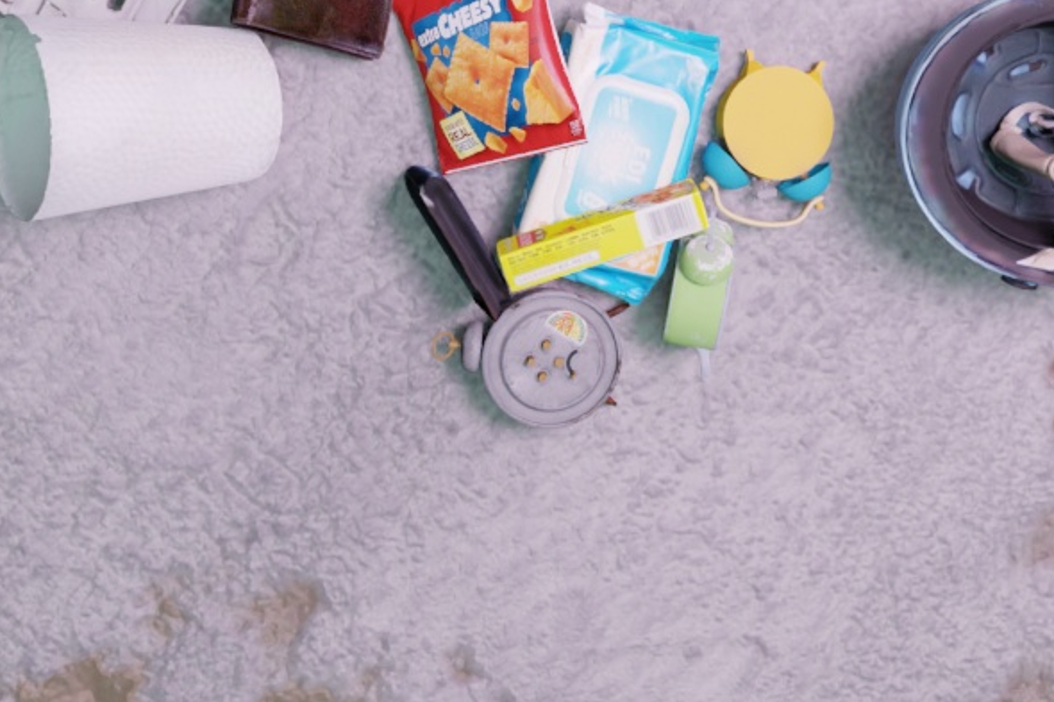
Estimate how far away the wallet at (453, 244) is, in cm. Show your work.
Opposite edges: (414, 166), (503, 310)
True size ~ 12.2 cm
Apparent size = sqrt((503 - 414)**2 + (310 - 166)**2) = 169 px
Focal length ~ 1640 px
Depth = focal length * true size / apparent size = 1640 * 12.2 / 169 = 118.4 cm
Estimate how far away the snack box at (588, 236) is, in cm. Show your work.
Opposite edges: (501, 269), (704, 203)
True size ~ 15.1 cm
Apparent size = sqrt((704 - 501)**2 + (269 - 203)**2) = 213 px
Depth = focal length * true size / apparent size = 1640 * 15.1 / 213 = 116.3 cm
